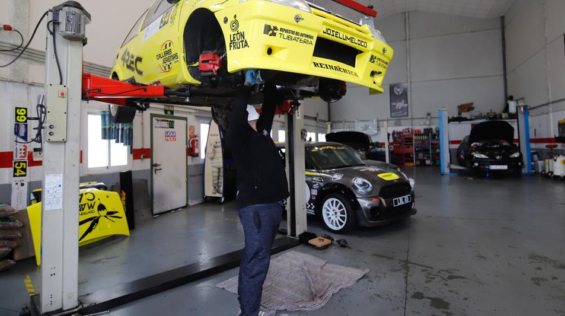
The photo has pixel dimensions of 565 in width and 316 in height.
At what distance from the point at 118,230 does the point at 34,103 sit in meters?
1.90

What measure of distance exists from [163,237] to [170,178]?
1945mm

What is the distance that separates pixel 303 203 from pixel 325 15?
2.35m

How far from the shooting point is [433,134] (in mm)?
13169

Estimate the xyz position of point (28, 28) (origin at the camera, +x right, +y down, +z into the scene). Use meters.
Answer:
(-3.10, -1.59, 3.98)

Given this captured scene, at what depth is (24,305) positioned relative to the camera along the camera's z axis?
2434 mm

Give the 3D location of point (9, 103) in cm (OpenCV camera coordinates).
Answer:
(-321, -65, 387)

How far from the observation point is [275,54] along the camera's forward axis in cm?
169

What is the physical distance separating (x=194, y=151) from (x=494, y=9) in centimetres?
1310

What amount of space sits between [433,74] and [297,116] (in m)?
12.4

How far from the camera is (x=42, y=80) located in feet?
14.0

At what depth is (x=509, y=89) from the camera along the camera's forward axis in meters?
11.6

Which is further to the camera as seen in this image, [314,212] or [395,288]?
[314,212]

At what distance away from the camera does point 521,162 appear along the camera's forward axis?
7525mm

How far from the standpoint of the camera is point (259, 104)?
12.3ft

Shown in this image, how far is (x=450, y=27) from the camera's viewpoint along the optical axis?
12862 mm

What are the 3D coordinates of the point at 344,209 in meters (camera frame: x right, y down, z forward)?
(0.82, 0.66, 3.81)

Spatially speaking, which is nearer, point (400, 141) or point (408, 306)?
point (408, 306)

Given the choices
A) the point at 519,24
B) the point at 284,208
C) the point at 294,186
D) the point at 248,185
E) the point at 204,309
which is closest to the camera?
the point at 248,185

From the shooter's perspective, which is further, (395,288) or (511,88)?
(511,88)

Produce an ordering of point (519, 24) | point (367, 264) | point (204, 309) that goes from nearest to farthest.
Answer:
point (204, 309), point (367, 264), point (519, 24)

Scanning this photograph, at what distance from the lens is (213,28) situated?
7.48 ft

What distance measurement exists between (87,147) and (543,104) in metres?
12.2
